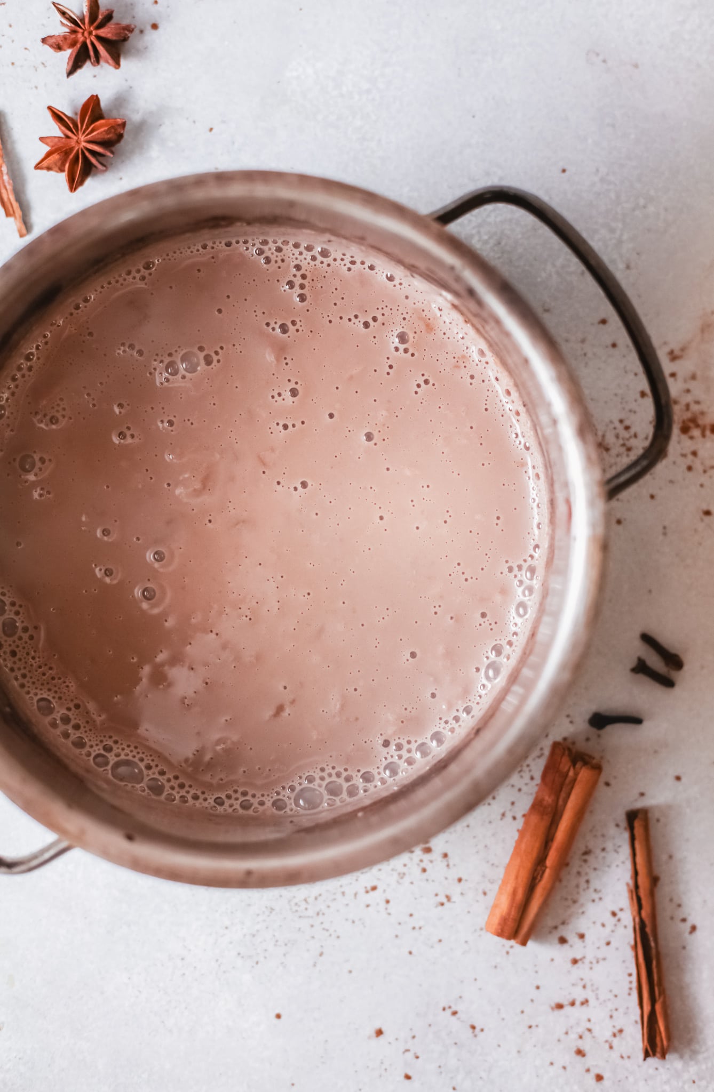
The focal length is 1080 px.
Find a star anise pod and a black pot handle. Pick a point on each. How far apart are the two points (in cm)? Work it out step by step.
Star anise pod: pixel (81, 142), depth ≈ 33.9 cm
Black pot handle: pixel (612, 297), depth ≈ 30.6 cm
Offset in the image plane ≈ 16.9 cm
Depth offset = 33.9 - 30.6 = 3.3 cm
Total distance = √(offset in the image plane² + depth offset²) = √(16.9² + 3.3²) = 17.2 cm
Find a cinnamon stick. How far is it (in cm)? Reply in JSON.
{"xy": [646, 941], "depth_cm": 34.0}
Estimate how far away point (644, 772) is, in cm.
34.4
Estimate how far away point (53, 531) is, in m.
0.324
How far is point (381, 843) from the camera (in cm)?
28.9
